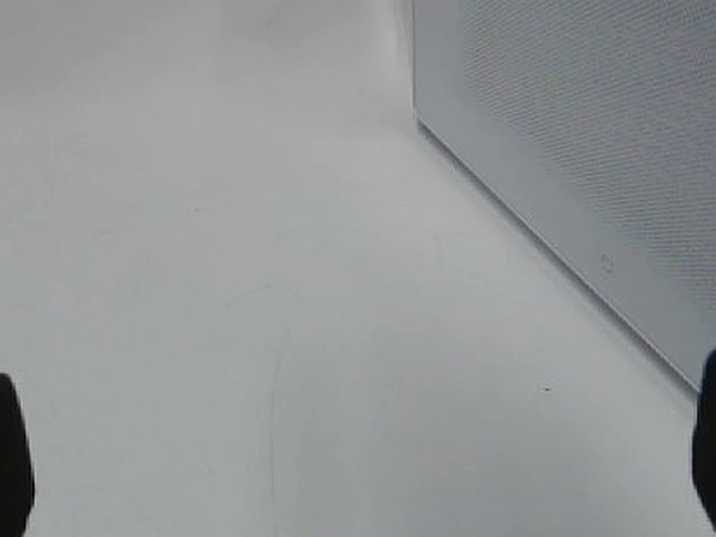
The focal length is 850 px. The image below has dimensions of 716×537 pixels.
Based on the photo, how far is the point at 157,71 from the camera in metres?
0.600

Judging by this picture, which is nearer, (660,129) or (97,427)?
(660,129)

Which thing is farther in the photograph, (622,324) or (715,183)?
(622,324)

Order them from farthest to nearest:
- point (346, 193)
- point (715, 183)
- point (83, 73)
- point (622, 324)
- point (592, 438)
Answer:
point (83, 73), point (346, 193), point (622, 324), point (592, 438), point (715, 183)

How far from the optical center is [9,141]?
1.838 feet

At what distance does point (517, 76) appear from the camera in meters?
0.420

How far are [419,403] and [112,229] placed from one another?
0.214 m

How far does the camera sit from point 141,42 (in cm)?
62.6

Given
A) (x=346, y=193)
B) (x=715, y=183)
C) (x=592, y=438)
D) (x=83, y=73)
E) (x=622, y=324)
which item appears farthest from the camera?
(x=83, y=73)

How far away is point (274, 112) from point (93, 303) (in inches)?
7.04

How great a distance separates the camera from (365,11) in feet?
2.069

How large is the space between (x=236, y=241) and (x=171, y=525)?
0.168 m

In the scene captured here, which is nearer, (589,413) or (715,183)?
(715,183)

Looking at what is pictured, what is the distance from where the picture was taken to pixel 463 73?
464 mm

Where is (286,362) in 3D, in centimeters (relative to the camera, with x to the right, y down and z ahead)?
(-3.6, 4.7, 42.4)

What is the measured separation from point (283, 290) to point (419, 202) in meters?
0.098

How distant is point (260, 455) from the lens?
391 millimetres

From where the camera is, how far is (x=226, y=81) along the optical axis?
23.05 inches

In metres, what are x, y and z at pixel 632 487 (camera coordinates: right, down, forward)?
(0.117, 0.094, 0.367)

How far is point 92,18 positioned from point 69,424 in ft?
1.206

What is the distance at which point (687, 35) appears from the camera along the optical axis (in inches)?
12.01

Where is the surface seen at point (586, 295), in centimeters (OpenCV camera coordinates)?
(11.7, 1.4, 43.8)
